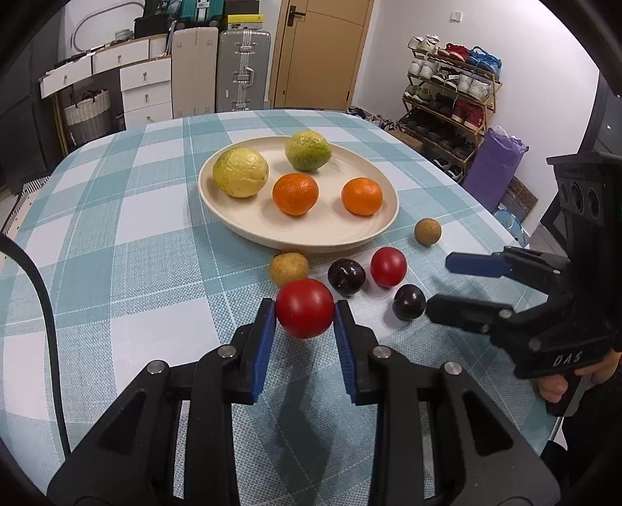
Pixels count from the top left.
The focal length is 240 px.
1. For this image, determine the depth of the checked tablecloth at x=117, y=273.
14.2 centimeters
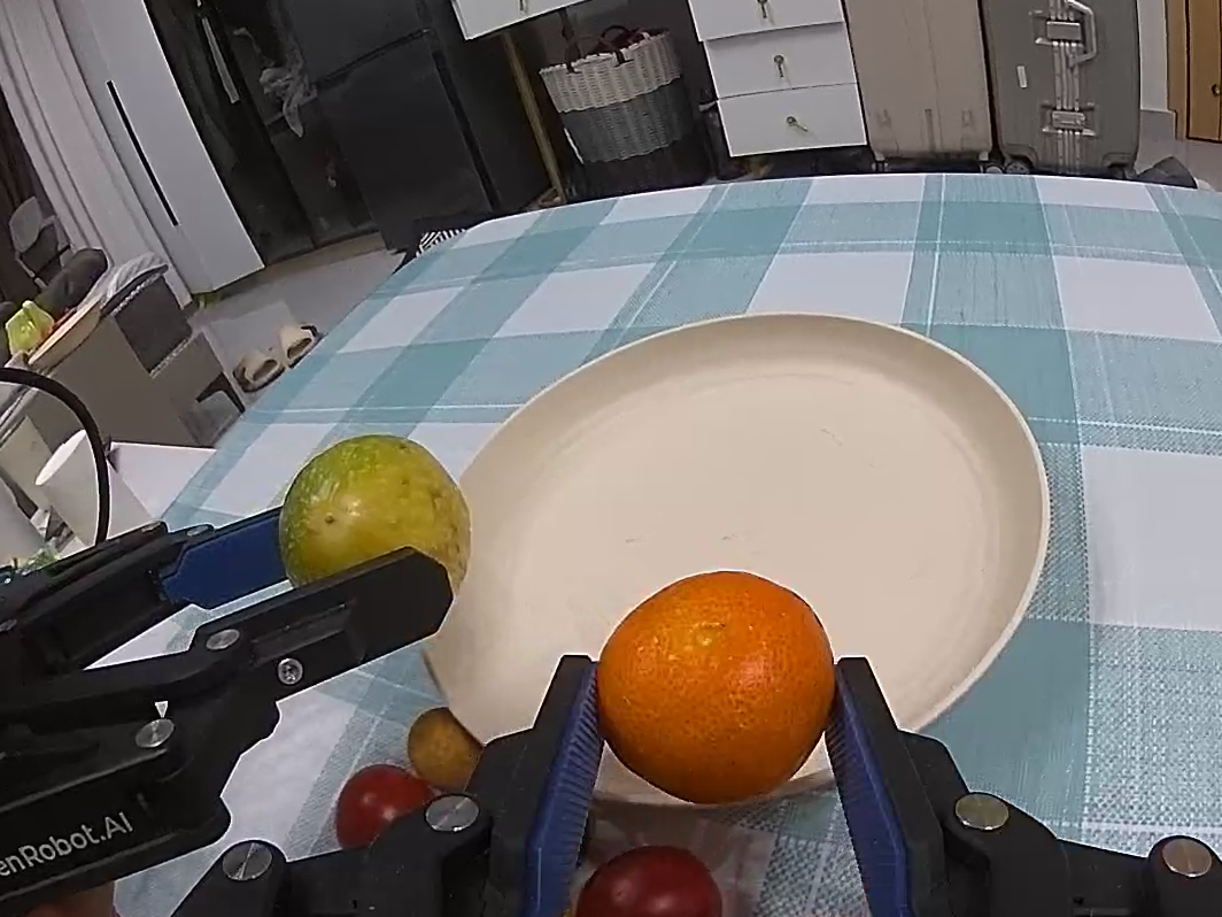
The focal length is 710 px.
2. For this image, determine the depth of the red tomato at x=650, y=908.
13.0 centimeters
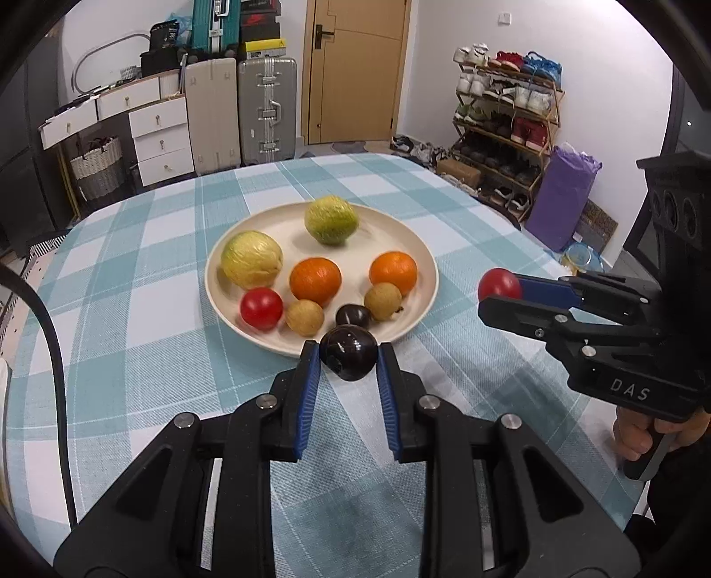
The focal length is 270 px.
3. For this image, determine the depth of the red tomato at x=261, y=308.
17.9 centimeters
